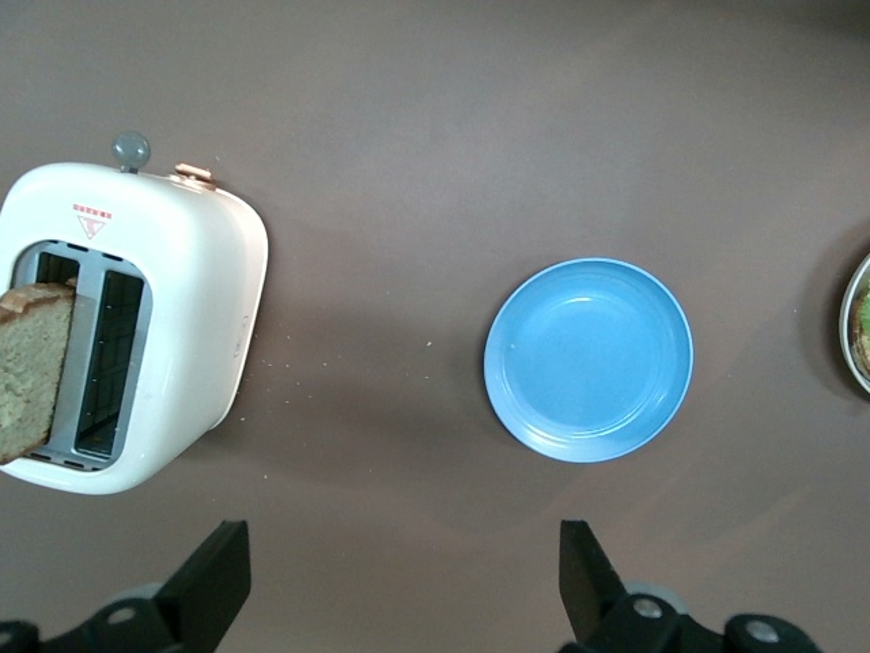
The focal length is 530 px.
**Would the toaster survive a crop that discards everything to the left of the gripper?**
no

**If the hand sits mid-frame, which side of it, left or right, has more room to spare because of the toaster?**
right

